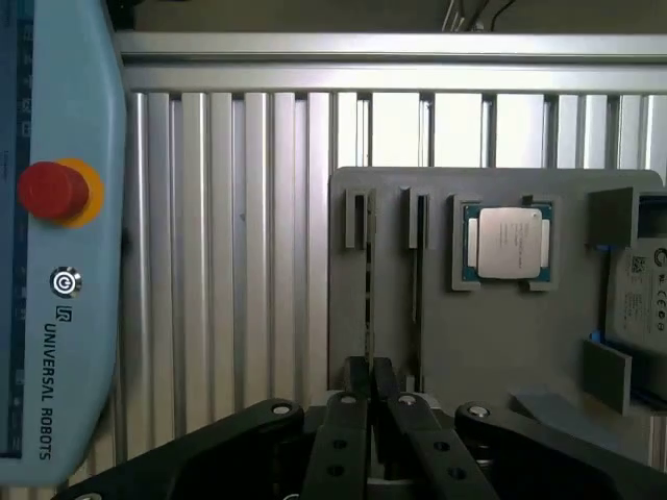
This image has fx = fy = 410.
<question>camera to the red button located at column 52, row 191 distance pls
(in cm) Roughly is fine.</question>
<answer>around 20cm</answer>
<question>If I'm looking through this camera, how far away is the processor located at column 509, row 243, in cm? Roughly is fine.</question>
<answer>around 24cm</answer>
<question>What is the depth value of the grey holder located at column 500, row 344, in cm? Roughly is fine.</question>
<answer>around 26cm</answer>
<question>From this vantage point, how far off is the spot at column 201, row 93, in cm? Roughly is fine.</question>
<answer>around 26cm</answer>
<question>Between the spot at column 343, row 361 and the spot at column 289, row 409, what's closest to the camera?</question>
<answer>the spot at column 289, row 409</answer>
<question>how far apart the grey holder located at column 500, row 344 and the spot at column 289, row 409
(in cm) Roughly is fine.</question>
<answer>around 19cm</answer>
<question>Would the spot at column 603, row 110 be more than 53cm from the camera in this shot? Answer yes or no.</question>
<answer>no</answer>
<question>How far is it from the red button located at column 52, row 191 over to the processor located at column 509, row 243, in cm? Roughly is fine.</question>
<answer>around 25cm</answer>
